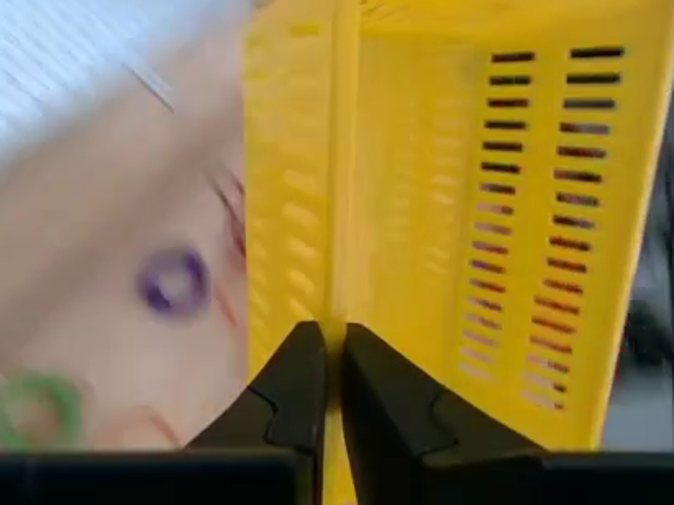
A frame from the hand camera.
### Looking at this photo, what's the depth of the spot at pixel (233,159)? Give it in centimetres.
Approximately 46 cm.

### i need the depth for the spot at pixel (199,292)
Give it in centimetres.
Around 38 cm.

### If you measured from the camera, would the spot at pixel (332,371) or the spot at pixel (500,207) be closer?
That's the spot at pixel (332,371).

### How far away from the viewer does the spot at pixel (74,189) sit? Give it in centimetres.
Its depth is about 35 cm.

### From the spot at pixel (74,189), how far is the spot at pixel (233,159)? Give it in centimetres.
14 cm

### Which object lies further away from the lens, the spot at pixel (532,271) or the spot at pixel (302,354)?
The spot at pixel (532,271) is deeper.

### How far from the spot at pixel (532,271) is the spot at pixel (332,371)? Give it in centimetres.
It's about 13 cm.

